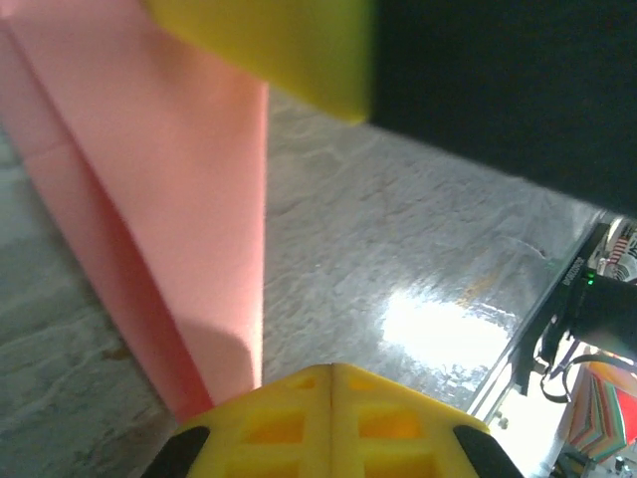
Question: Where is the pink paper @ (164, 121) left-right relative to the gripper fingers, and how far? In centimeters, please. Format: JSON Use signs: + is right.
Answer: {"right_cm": -2.8}

